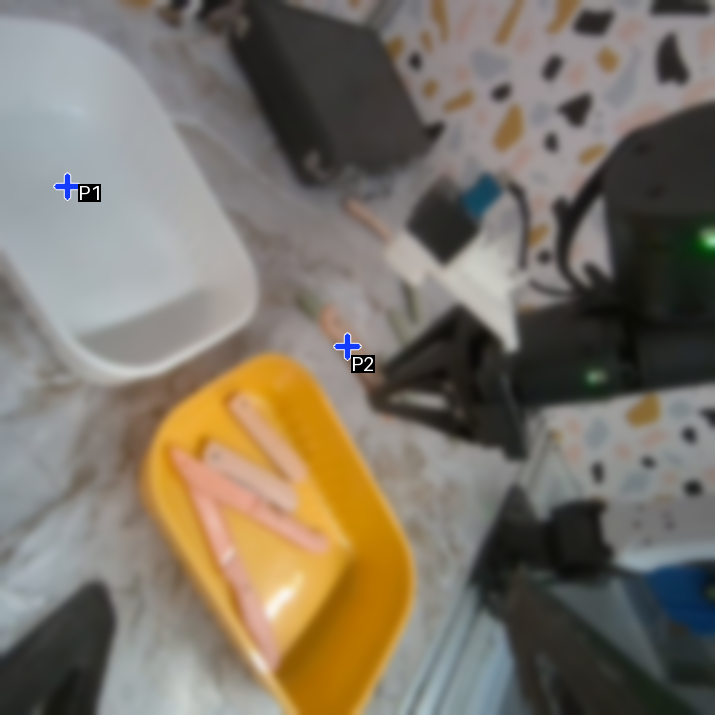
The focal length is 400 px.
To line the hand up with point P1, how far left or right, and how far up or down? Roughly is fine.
left by 8 in and up by 3 in
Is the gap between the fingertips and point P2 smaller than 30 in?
yes
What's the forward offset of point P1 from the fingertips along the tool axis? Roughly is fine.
11 in
